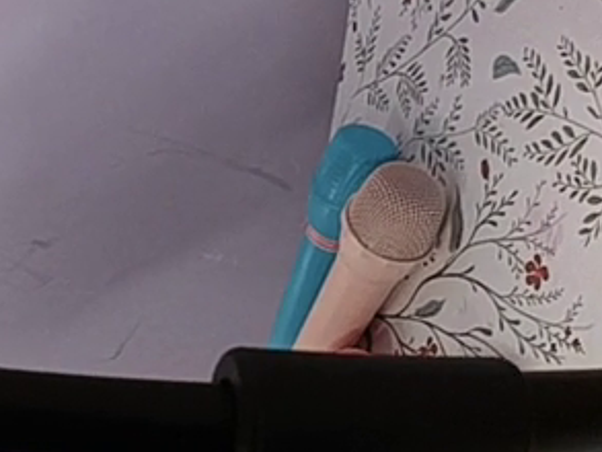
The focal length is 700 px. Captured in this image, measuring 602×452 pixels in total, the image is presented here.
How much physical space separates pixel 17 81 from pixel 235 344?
0.285 meters

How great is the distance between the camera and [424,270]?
1.184ft

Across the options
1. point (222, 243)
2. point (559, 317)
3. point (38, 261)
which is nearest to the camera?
point (559, 317)

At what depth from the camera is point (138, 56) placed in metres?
0.539

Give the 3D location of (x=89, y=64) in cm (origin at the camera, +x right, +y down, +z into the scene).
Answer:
(-16.8, -12.6, 52.8)

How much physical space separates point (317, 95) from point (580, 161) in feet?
1.173

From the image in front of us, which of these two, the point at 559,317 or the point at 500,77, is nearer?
the point at 559,317

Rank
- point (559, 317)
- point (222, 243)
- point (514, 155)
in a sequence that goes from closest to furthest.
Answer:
point (559, 317)
point (514, 155)
point (222, 243)

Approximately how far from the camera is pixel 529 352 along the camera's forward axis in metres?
0.272

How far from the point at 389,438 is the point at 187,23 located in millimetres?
513

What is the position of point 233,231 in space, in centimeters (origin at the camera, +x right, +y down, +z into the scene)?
(-5.7, 0.4, 58.5)

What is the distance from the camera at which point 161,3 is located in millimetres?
537

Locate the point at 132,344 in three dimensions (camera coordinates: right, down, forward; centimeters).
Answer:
(-14.1, 10.0, 57.2)

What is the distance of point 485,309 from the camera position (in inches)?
12.00

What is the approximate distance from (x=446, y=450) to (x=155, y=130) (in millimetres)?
500

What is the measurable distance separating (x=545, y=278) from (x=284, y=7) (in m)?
0.380

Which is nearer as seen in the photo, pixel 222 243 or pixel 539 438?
pixel 539 438

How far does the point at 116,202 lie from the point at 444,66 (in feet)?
0.989

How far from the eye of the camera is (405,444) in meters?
0.081

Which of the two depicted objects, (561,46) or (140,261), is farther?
(140,261)

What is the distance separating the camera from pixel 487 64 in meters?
0.325

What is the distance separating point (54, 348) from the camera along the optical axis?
1.815 ft

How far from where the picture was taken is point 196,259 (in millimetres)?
579
